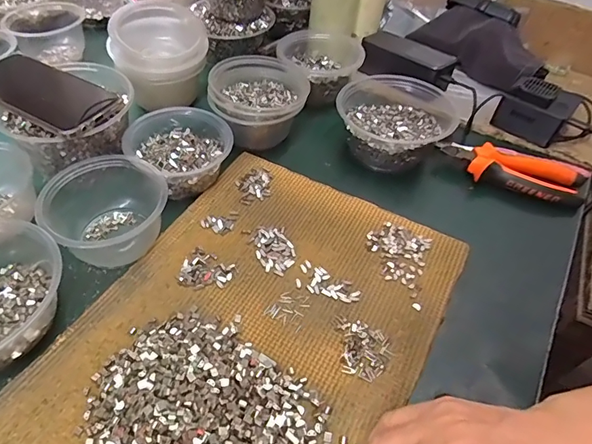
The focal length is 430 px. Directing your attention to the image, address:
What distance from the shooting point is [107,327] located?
0.36 m

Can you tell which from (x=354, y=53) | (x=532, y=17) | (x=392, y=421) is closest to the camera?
(x=392, y=421)

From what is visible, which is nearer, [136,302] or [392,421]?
[392,421]

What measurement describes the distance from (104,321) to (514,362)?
1.136ft

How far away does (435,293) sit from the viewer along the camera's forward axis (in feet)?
1.32

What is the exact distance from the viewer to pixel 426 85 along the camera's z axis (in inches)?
21.31

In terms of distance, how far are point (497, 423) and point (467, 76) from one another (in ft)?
1.74

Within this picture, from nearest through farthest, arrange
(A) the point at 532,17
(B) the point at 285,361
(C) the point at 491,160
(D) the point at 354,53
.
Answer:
(B) the point at 285,361, (C) the point at 491,160, (D) the point at 354,53, (A) the point at 532,17

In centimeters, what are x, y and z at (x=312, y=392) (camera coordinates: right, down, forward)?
(1.1, 13.0, 33.1)

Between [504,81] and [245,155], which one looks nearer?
[245,155]

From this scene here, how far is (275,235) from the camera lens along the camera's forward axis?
1.414ft

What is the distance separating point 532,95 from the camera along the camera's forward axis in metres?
0.54

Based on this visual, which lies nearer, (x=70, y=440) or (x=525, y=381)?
(x=70, y=440)

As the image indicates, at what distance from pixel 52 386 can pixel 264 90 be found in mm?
381

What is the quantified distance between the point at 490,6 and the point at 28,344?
0.71m

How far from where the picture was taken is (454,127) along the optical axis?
48.4 centimetres

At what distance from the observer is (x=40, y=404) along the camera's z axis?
0.31 meters

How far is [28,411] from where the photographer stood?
0.30 metres

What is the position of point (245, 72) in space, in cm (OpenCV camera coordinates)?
(-6.5, -18.7, 53.8)

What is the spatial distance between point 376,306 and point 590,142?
374mm

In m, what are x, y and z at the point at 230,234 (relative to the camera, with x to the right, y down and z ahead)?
(-0.068, 0.013, 0.433)

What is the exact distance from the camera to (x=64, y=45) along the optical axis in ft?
2.14

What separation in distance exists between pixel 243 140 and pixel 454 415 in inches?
14.36
